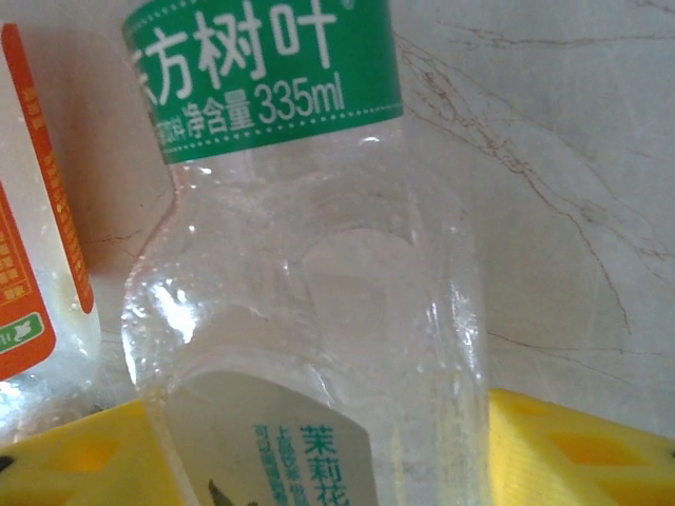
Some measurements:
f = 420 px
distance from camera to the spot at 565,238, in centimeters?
Approximately 8.8 cm.
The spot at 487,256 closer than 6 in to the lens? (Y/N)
Y
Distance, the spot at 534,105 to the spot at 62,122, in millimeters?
121 mm
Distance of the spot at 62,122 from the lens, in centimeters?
I'd estimate 11.5 cm.
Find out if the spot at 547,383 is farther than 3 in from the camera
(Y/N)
Y
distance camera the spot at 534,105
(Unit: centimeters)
Estimated at 8.1 cm.
